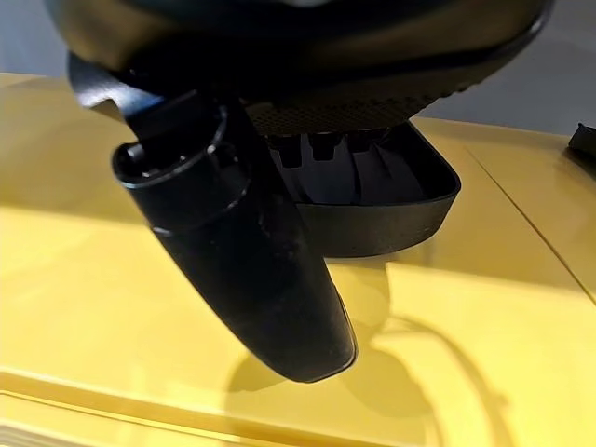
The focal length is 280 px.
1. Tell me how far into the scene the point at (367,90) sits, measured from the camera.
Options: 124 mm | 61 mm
61 mm
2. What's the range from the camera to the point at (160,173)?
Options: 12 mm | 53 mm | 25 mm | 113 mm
53 mm
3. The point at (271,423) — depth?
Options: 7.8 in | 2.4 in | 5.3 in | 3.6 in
3.6 in
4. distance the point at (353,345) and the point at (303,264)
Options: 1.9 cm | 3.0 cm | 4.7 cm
4.7 cm
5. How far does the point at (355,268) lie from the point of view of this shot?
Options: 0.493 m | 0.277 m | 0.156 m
0.156 m
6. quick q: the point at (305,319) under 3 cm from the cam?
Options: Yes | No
No
